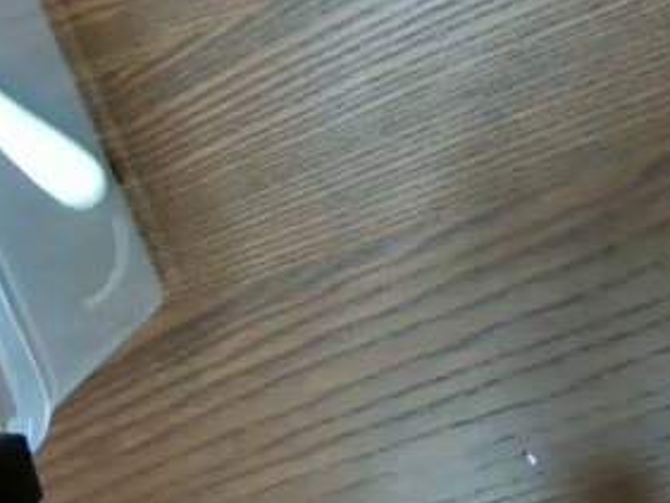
Input: Could you figure out which of the surface at (132, 158) and the surface at (630, 98) is farther away?
A) the surface at (630, 98)
B) the surface at (132, 158)
Output: B)
Input: Can you tell how far the surface at (137, 172) is from the camera?
A) 0.29 m
B) 0.09 m
C) 0.05 m
D) 0.16 m
Output: A)
Input: Estimate the true distance between the surface at (513, 337) and the surface at (139, 151).
A) 0.15 m
B) 0.23 m
Output: A)
Input: How far is the surface at (246, 60) from me, looking through this camera?
A) 0.14 m
B) 0.27 m
Output: B)
Input: How far away from the viewer does the surface at (513, 337) sit?
A) 0.51 m
B) 0.27 m
C) 1.77 m
D) 0.95 m
Output: B)
